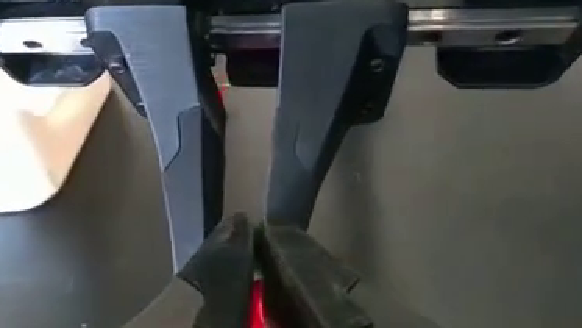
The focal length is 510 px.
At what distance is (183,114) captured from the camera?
0.397 ft

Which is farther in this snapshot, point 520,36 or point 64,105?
point 64,105

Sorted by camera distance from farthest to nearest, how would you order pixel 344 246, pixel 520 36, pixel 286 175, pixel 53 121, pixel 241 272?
1. pixel 53 121
2. pixel 344 246
3. pixel 520 36
4. pixel 286 175
5. pixel 241 272

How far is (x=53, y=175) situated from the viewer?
329 millimetres

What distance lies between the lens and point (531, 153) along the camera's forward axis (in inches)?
12.42

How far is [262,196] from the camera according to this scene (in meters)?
0.319

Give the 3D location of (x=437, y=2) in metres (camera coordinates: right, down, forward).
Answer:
(0.037, -0.042, 0.136)

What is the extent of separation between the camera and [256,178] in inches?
13.05

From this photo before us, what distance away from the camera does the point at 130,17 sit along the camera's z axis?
0.389 feet

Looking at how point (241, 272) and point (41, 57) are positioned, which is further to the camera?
point (41, 57)

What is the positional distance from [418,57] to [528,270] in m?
0.206

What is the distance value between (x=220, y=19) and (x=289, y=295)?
94mm

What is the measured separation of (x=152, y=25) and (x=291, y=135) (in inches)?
1.68

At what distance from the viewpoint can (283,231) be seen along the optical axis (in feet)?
0.308

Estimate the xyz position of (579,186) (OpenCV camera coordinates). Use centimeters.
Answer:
(15.0, 1.2, 29.3)

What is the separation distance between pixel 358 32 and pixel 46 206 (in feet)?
0.966

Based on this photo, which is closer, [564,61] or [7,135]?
[564,61]

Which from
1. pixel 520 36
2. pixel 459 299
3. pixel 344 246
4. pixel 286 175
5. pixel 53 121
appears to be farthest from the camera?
pixel 53 121

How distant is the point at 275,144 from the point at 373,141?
23.1cm

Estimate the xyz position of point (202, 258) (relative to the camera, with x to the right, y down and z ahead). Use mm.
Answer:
(-14, 15, 79)

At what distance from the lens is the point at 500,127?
0.337 m

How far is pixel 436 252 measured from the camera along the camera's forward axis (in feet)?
0.890

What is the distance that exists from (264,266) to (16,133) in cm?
26.1
